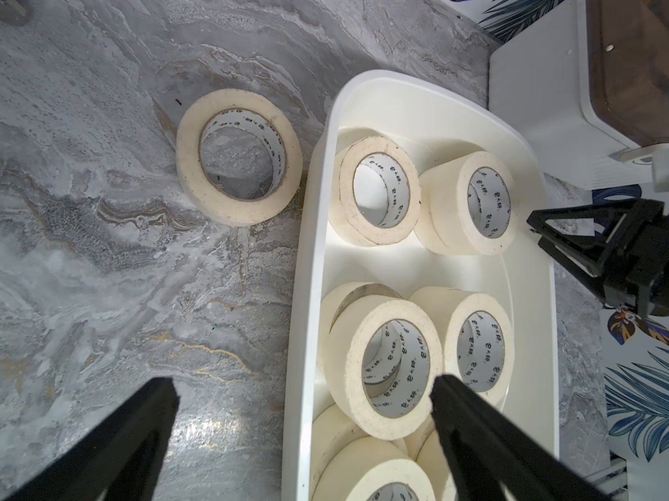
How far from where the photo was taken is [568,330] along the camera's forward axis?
1.870ft

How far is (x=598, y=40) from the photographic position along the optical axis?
360mm

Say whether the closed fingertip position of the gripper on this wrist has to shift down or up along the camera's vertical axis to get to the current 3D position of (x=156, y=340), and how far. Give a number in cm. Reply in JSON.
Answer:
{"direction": "down", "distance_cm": 2.7}

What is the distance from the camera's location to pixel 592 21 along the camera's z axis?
36.5 cm

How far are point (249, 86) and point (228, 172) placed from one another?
0.09m

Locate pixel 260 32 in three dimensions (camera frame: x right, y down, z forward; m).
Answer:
(-0.082, -0.225, 0.290)

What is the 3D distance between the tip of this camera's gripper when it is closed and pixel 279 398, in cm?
21.4

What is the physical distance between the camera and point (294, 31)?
311mm

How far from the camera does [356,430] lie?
0.28 metres

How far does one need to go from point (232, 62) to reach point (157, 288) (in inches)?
8.79

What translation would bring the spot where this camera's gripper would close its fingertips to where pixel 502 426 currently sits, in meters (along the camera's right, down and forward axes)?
(0.049, -0.007, -0.025)

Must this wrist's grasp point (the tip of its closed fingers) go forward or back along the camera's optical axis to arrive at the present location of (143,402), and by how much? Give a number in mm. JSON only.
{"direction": "back", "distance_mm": 23}

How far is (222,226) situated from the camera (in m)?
0.26

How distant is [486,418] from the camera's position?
0.248 feet

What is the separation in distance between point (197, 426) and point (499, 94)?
58.2 centimetres

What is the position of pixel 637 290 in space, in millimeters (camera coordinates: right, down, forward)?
(269, 33, 287)

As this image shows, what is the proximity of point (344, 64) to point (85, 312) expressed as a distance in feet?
1.20

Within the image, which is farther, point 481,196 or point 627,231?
point 481,196

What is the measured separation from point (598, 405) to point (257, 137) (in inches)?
29.93

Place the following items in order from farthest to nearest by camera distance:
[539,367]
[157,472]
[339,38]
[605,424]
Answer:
[605,424]
[539,367]
[339,38]
[157,472]

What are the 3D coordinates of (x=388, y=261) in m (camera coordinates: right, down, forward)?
(0.064, 0.011, 0.362)

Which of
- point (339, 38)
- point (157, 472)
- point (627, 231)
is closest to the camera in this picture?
point (157, 472)

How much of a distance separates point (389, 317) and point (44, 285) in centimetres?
28.1

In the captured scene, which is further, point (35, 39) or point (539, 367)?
point (539, 367)

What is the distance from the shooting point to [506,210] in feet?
1.22

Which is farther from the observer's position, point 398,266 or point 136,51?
point 398,266

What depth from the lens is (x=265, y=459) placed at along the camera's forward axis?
0.27m
